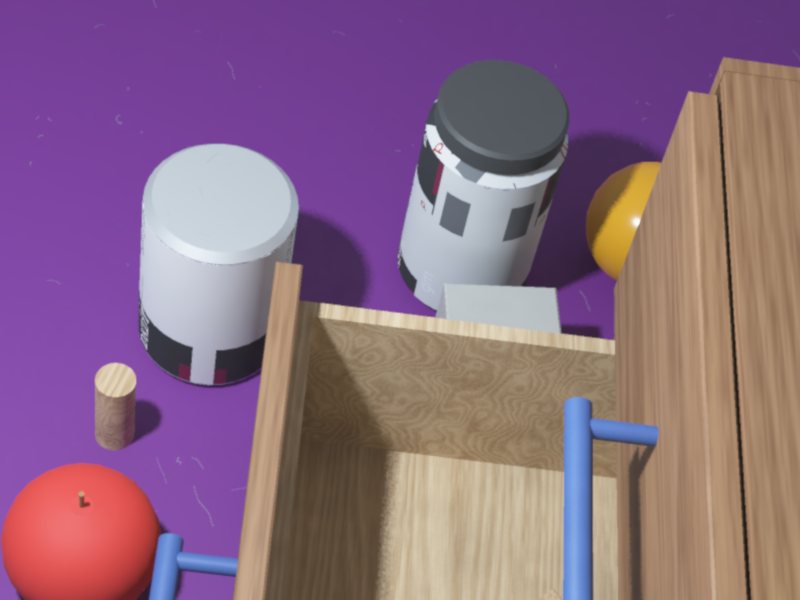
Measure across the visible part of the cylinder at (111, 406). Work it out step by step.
Real size ≈ 1.9 cm
Edge pixels: (95, 406), (134, 406)
Size in pixels = 134 - 95 = 39 px
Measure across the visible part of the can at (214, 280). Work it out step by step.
Real size ≈ 12.6 cm
Edge pixels: (206, 384), (225, 144)
Size in pixels = √((225 - 206)² + (384 - 144)²) = 241 px
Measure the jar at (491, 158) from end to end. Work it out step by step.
Real size ≈ 11.8 cm
Edge pixels: (464, 283), (512, 62)
Size in pixels = √((512 - 464)² + (283 - 62)²) = 226 px
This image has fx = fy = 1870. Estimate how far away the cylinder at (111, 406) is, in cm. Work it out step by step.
Depth = focal length · real size / size in pixels = 1870 · 1.9 / 39 = 91.1 cm
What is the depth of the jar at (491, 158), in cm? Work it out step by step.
Depth = focal length · real size / size in pixels = 1870 · 11.8 / 226 = 97.6 cm
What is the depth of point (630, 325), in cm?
78.9
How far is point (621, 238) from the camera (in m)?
0.99
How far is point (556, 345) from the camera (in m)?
0.86
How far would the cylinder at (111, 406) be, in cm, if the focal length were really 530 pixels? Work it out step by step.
Depth = focal length · real size / size in pixels = 530 · 1.9 / 39 = 25.8 cm
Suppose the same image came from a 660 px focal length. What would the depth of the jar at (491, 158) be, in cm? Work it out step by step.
Depth = focal length · real size / size in pixels = 660 · 11.8 / 226 = 34.5 cm
